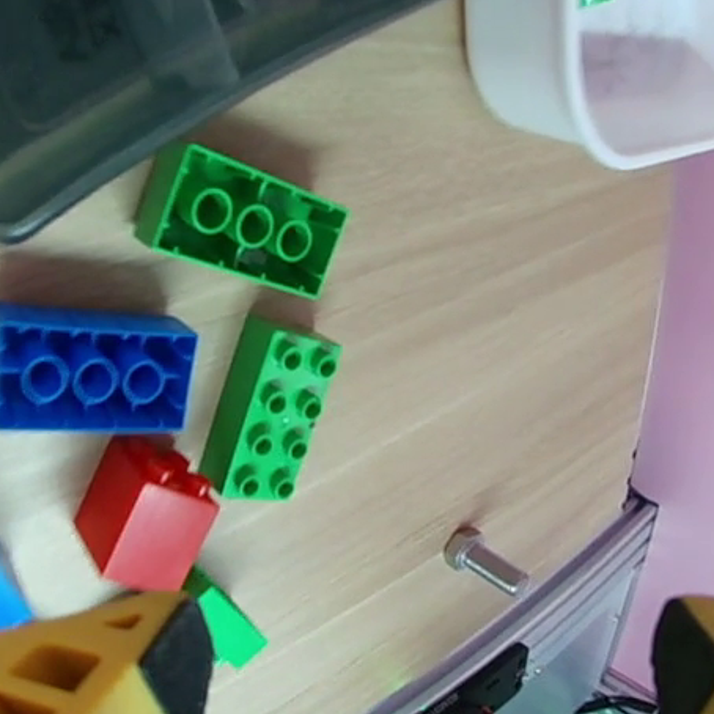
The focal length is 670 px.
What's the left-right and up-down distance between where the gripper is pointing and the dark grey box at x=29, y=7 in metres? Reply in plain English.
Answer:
Go 0.078 m left and 0.091 m up.
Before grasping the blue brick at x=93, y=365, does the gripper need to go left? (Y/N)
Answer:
Y
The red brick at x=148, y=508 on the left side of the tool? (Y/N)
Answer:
Y
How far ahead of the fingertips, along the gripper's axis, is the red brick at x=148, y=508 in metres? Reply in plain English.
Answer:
Roughly 0.077 m.
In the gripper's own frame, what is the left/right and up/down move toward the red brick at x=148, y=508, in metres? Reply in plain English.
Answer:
You'd move 0.087 m left and 0.053 m down.
